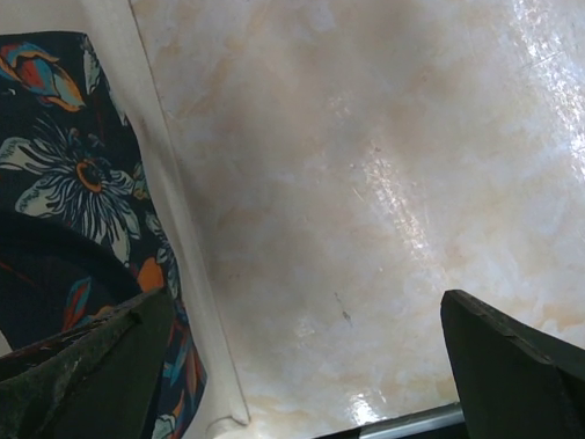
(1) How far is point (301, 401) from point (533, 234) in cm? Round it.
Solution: roughly 20 centimetres
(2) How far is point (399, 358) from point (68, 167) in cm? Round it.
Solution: roughly 22 centimetres
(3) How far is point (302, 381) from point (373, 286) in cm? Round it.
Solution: roughly 10 centimetres
